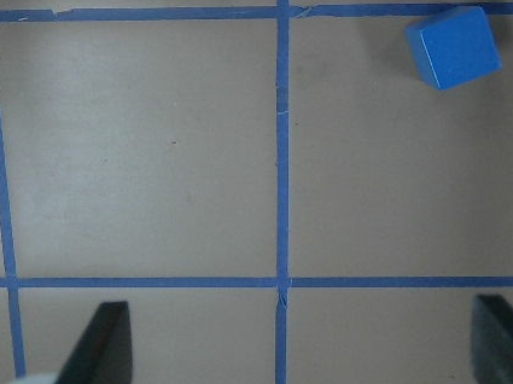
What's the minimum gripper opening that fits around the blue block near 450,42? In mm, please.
57 mm
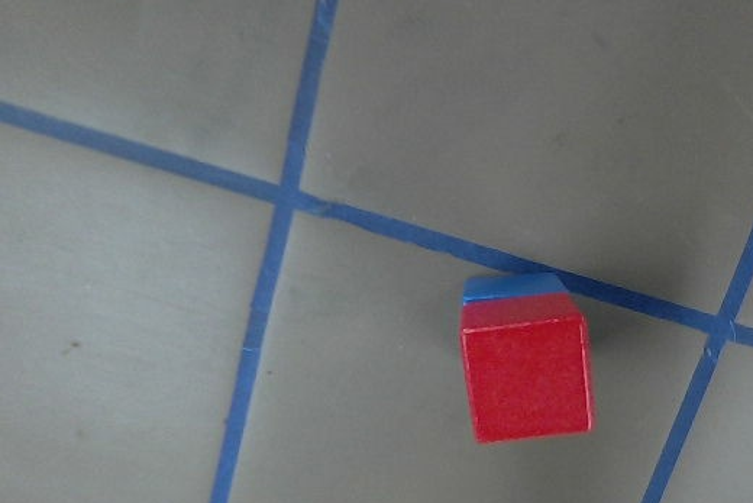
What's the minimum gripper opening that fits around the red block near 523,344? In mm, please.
48 mm
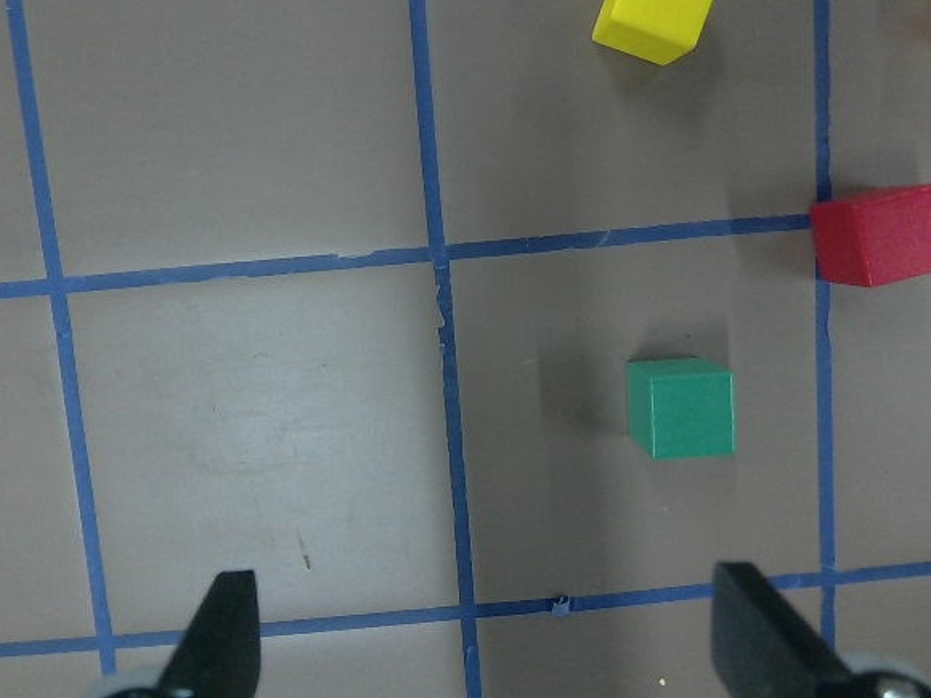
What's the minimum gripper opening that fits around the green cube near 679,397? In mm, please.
64 mm
